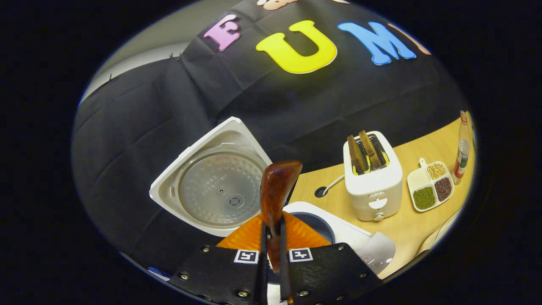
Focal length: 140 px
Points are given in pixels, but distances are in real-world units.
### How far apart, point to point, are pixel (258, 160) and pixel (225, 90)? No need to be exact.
27 in

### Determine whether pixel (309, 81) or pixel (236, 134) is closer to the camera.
pixel (236, 134)

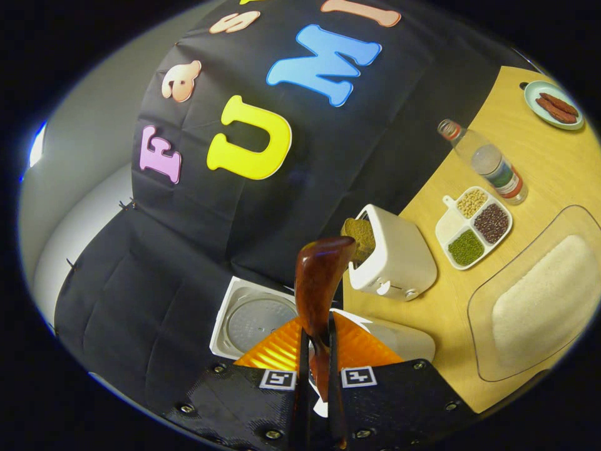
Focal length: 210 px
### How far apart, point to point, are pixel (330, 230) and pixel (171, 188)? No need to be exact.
32 in

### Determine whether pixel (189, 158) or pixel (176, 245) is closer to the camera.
pixel (189, 158)

